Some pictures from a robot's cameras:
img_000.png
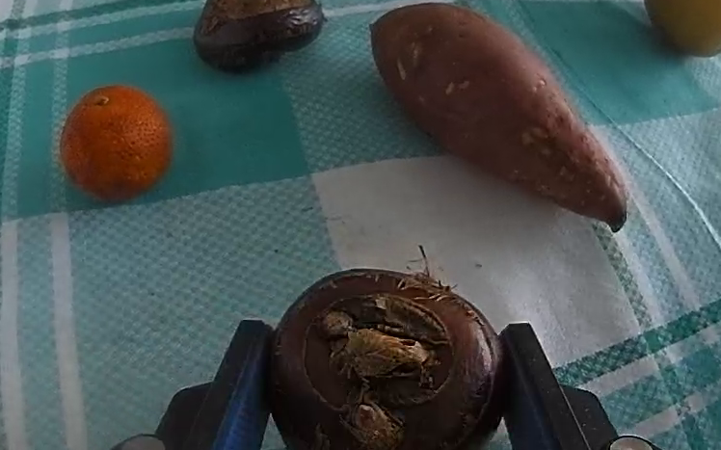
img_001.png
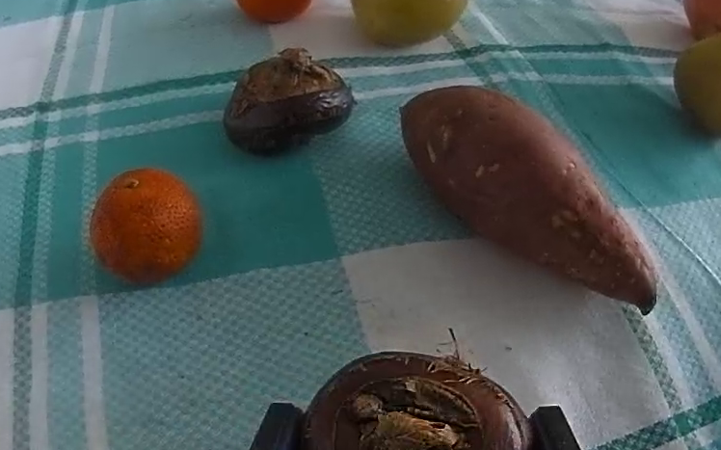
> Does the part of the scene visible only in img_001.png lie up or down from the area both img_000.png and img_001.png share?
Up.
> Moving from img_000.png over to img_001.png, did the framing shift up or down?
Up.
